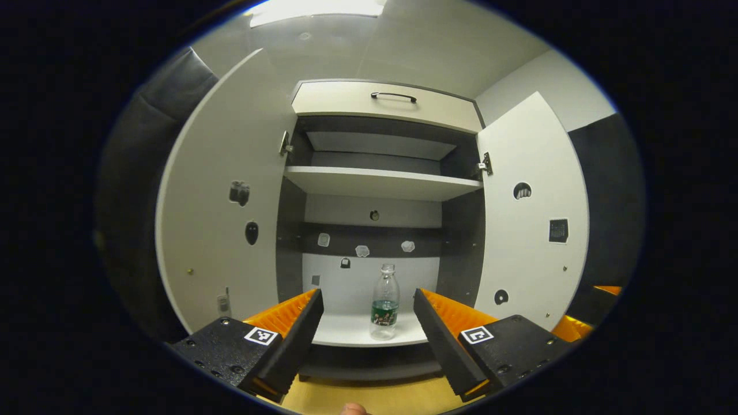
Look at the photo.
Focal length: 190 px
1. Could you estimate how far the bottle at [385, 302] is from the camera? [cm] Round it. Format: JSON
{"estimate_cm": 36}
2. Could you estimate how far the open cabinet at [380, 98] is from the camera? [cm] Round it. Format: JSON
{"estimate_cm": 38}
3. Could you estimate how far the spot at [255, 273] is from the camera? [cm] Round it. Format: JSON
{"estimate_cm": 24}
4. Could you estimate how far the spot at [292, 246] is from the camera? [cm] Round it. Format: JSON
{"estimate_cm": 46}
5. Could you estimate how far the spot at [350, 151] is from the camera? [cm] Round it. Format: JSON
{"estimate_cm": 63}
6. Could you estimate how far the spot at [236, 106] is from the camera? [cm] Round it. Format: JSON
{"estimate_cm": 15}
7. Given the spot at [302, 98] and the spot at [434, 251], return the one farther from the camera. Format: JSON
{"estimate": "spot at [434, 251]"}
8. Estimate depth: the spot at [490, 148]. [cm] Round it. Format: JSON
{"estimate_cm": 35}
